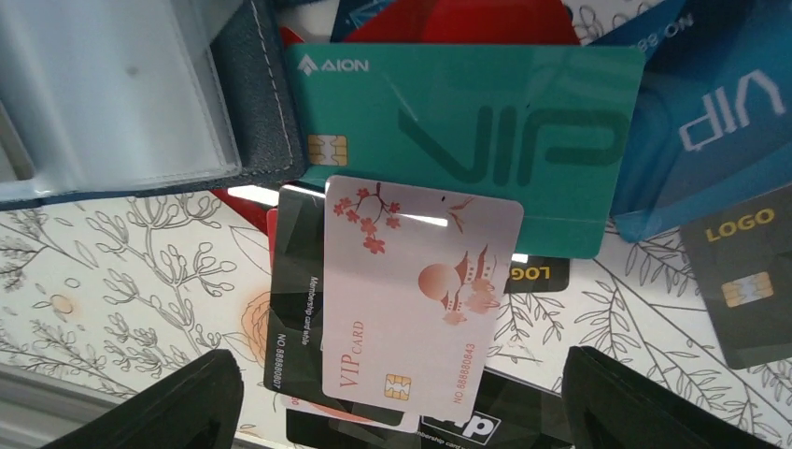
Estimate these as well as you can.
To bring the black VIP card @ (738, 240) and the gripper together by moving only the gripper, which way should it go in the camera view: left or right?
Answer: right
A curtain is lowered over the photo from its top edge. Which of the white-and-red card @ (419, 242) or the red card @ (417, 21) gets covered first?
Answer: the red card
Which direction, left or right, would the black VIP card @ (738, 240) travel in this view if relocated to the gripper's other side?
Answer: left
